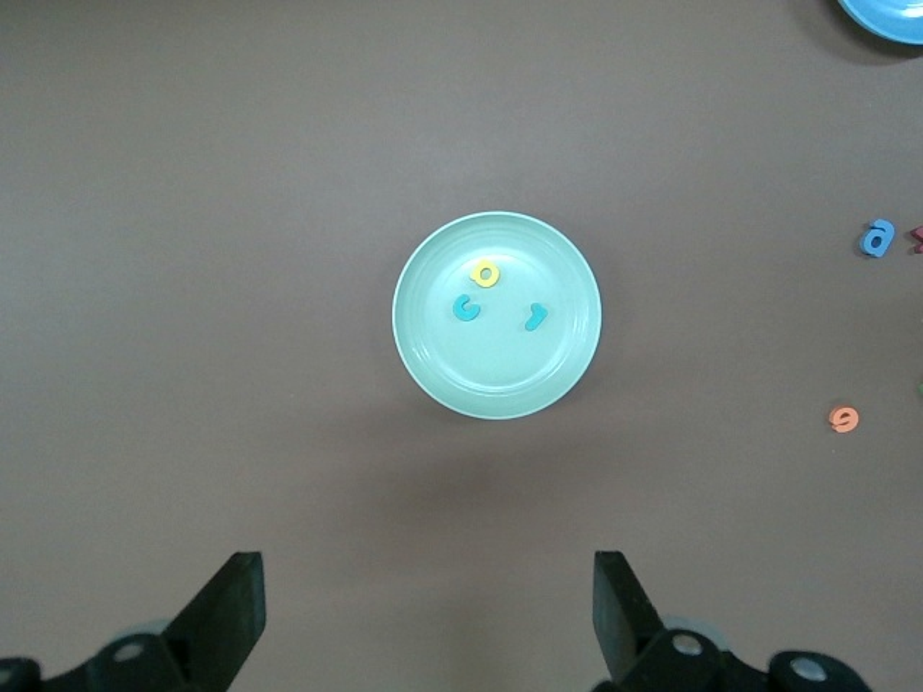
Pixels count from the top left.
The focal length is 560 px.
will need to grip the green plate at (498, 310), how wide is it
Report lengths in centimetres. Return JSON. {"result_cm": 19.6}
camera to the green plate at (498, 310) distance pls
Report lengths in centimetres. Return JSON. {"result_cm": 54.6}
